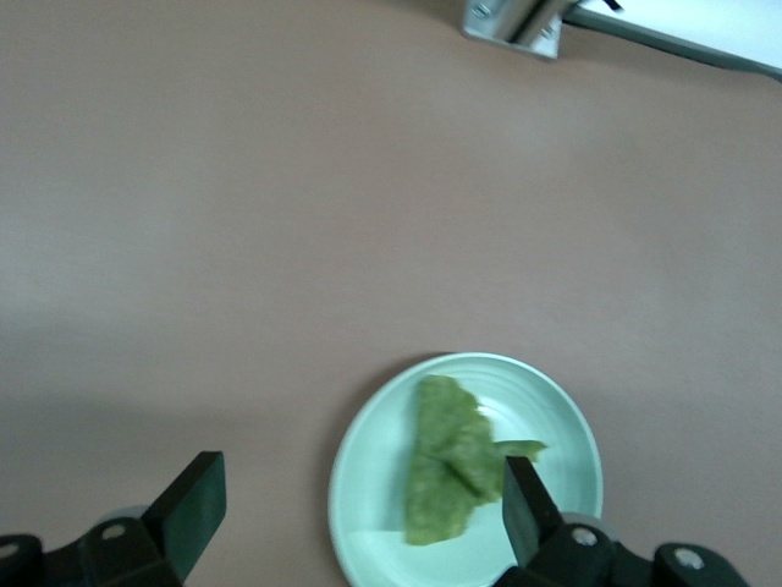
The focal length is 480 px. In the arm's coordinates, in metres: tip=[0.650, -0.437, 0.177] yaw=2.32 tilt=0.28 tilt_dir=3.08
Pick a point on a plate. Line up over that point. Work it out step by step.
Plate: pixel (556, 422)
Going straight down, the gripper lands at: (330, 412)
Offset right in the image ≈ 0.165 m
Offset up in the image ≈ -0.012 m
Image right, in the arm's axes = (cos(yaw), sin(yaw)) = (cos(2.32), sin(2.32)) = (-0.681, 0.732)
Image up, in the arm's axes = (-sin(yaw), cos(yaw)) = (-0.732, -0.681)
Move = offset right · image right + offset up · image up = 0.165 · (-0.681, 0.732) + (-0.012) · (-0.732, -0.681) = (-0.104, 0.129) m
New position = tip + move = (0.650, -0.437) + (-0.104, 0.129) = (0.546, -0.308) m
Length of the move = √((-0.104)² + 0.129²) = 0.166 m
Lined up before moving (within 0.02 m)? 0.166 ≥ 0.02, so no
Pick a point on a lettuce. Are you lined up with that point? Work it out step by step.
Lettuce: pixel (449, 460)
Going straight down, the gripper lands at: (330, 412)
Offset right in the image ≈ 0.080 m
Offset up in the image ≈ -0.033 m
Image right, in the arm's axes = (cos(yaw), sin(yaw)) = (cos(2.32), sin(2.32)) = (-0.681, 0.732)
Image up, in the arm's axes = (-sin(yaw), cos(yaw)) = (-0.732, -0.681)
Move = offset right · image right + offset up · image up = 0.080 · (-0.681, 0.732) + (-0.033) · (-0.732, -0.681) = (-0.030, 0.081) m
New position = tip + move = (0.650, -0.437) + (-0.030, 0.081) = (0.620, -0.356) m
Length of the move = √((-0.030)² + 0.081²) = 0.086 m
Lined up (within 0.02 m)? 0.086 ≥ 0.02, so no
